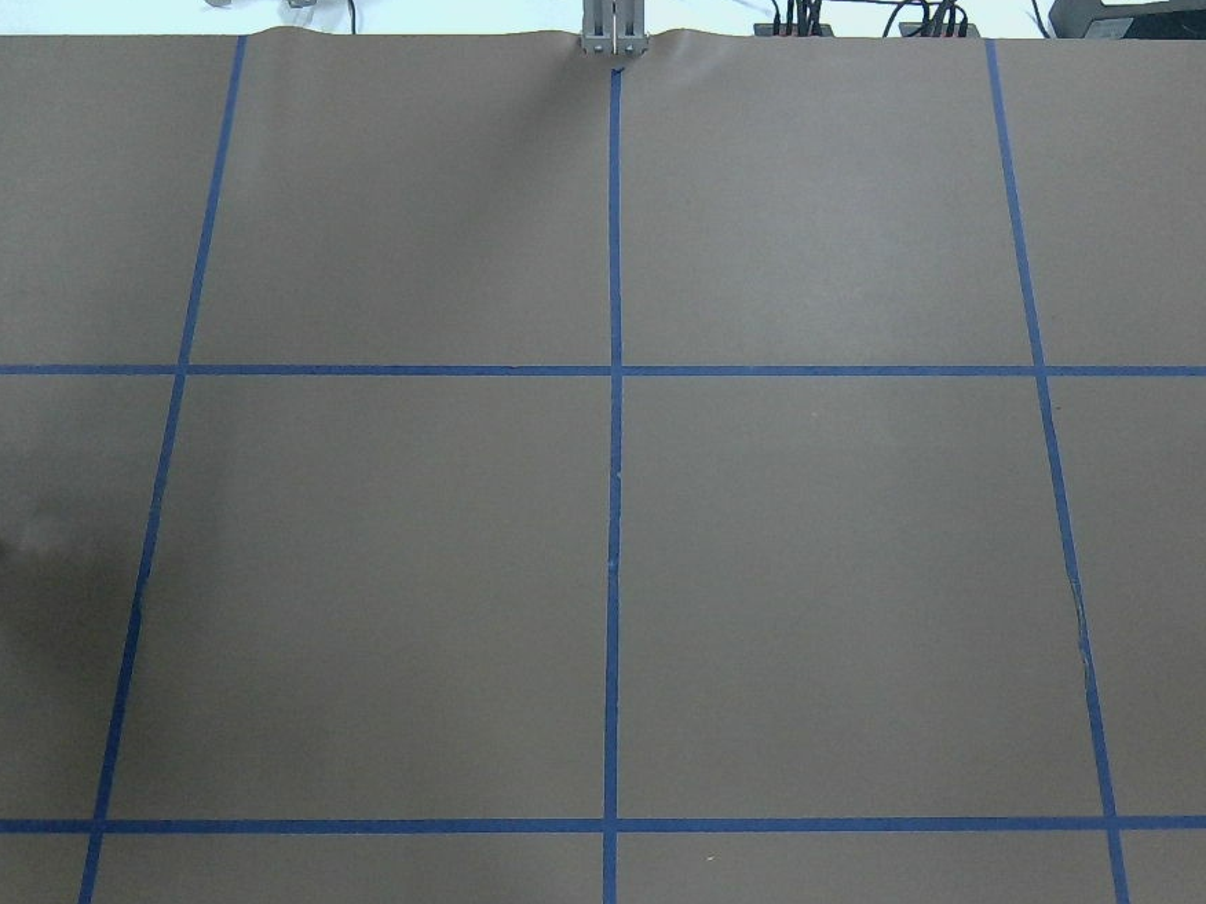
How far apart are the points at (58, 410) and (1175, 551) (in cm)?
101.3
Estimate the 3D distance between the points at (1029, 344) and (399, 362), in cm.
59.4
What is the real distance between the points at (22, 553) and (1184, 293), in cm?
109.2
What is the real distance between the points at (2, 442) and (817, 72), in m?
0.877
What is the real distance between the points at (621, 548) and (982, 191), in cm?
52.6
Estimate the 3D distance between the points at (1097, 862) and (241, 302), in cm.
89.5
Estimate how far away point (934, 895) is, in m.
0.744
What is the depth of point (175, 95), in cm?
101.3
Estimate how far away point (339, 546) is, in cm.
83.8
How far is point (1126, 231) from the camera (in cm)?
96.8
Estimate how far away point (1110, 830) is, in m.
0.763
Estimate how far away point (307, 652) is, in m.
0.801
